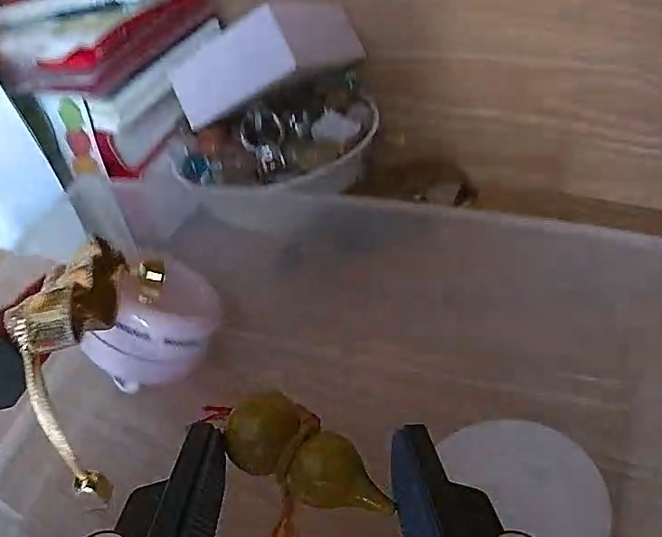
Point (x=247, y=56): less than 50cm from camera? (Y/N)
Answer: Y
Depth to point (x=588, y=287), please.
Answer: 17.6cm
For the log: distance between point (x=93, y=164) and point (x=420, y=504)?
Answer: 24.6cm
Give the depth of point (x=420, y=504) relative to the camera.
Answer: 9.1cm
